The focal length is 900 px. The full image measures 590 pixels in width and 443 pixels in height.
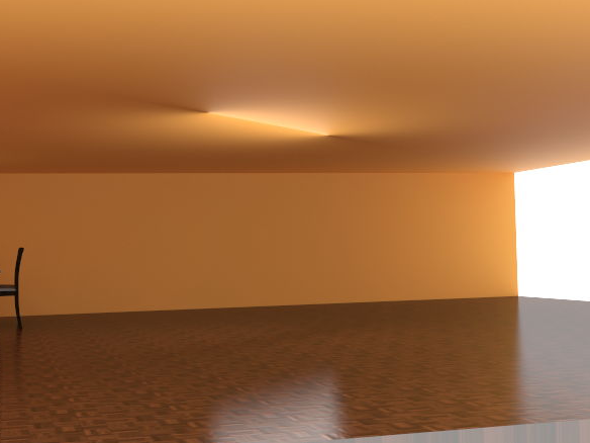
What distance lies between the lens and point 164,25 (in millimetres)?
3992

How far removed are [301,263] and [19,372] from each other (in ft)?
21.8

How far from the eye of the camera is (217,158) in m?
9.61

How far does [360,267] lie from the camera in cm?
1196

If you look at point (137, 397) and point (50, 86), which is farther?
point (50, 86)

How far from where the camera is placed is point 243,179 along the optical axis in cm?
1150

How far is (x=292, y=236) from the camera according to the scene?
38.3 feet

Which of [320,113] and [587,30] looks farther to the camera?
[320,113]

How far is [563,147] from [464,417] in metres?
6.45

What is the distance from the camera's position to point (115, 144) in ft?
26.6

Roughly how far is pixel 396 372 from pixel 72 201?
22.0 feet

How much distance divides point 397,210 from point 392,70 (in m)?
7.06

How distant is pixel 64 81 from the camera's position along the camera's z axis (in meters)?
5.16

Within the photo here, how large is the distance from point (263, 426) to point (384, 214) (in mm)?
8694

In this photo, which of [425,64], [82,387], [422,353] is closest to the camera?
[82,387]

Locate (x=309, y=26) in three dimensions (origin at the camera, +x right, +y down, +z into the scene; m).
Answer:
(0.07, -0.89, 4.12)

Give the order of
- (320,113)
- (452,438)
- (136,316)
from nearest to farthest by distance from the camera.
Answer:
(452,438) → (320,113) → (136,316)

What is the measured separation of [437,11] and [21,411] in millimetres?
2558

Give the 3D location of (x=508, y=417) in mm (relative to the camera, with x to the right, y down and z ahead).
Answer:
(862, 791, 3682)

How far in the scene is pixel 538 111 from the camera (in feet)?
23.0

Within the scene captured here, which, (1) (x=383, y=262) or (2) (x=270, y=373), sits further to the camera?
(1) (x=383, y=262)

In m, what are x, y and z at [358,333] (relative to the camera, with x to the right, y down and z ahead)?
(0.52, 0.93, 7.49)

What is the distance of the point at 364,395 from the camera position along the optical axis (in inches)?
168
